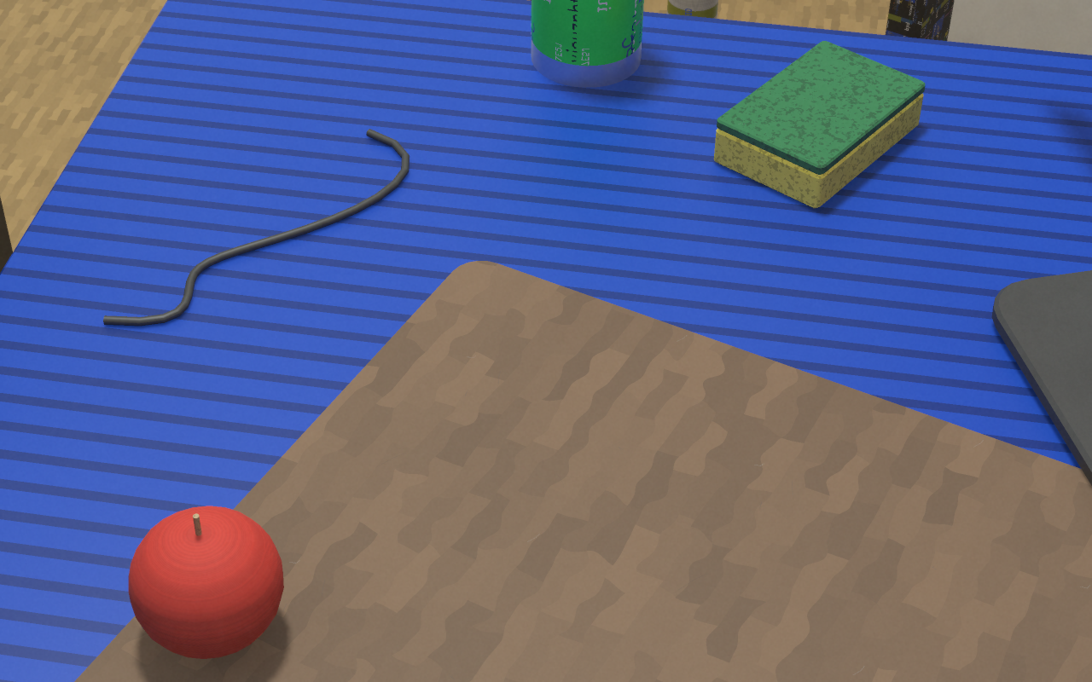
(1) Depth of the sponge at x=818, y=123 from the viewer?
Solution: 102.0 centimeters.
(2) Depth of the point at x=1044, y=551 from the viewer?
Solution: 82.2 centimeters.
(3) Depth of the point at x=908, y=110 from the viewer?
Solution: 104.7 centimeters.
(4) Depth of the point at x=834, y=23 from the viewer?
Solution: 275.6 centimeters.
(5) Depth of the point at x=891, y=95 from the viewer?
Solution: 104.1 centimeters.
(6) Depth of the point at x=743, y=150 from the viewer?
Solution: 102.0 centimeters.
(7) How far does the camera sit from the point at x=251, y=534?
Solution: 75.5 centimeters.
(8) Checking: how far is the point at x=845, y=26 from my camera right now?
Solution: 274.9 centimeters.
